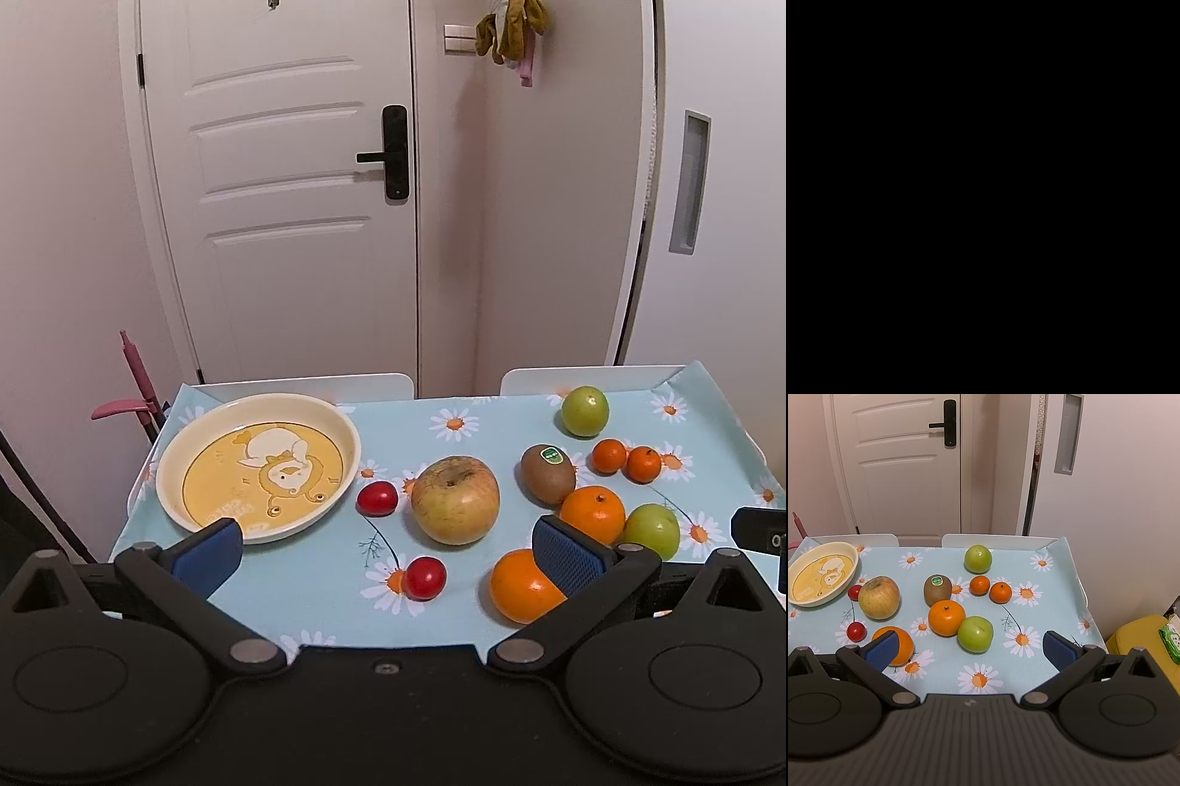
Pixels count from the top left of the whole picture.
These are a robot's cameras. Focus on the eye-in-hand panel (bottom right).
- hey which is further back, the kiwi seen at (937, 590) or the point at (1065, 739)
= kiwi seen at (937, 590)
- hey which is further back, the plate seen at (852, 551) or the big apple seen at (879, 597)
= plate
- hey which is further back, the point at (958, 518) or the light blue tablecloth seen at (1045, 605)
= point at (958, 518)
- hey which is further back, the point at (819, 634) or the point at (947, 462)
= point at (947, 462)
